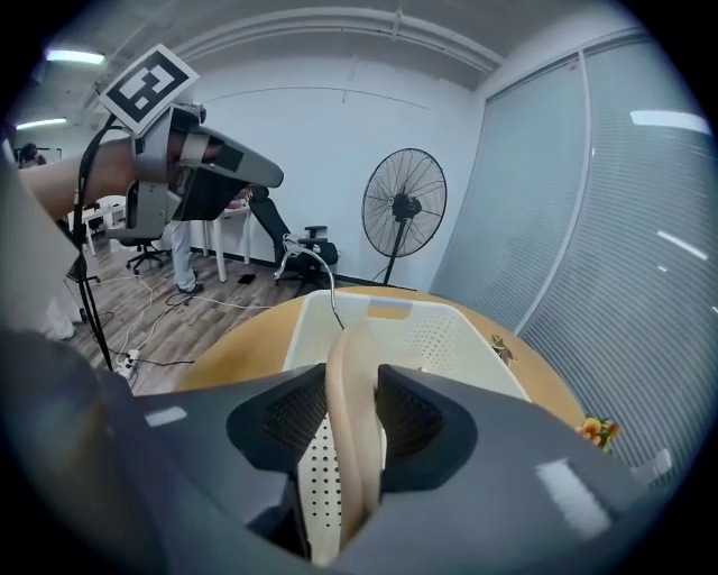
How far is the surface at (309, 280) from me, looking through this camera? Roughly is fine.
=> 1.7 m.
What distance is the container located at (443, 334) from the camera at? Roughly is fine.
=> 0.3 m.
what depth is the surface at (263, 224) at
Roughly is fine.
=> 1.2 m.
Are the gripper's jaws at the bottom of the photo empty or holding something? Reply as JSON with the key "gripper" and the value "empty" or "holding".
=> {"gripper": "holding"}
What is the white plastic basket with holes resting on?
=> A round wooden table
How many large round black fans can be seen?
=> One fan
